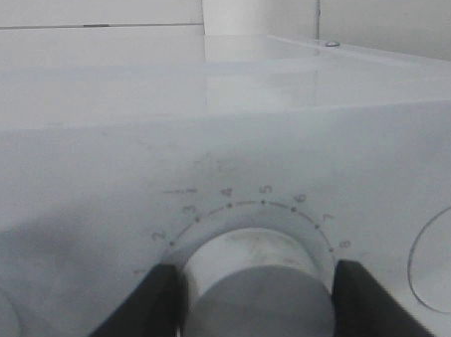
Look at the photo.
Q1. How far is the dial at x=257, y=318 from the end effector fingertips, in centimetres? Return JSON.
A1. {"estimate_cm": 1.0}

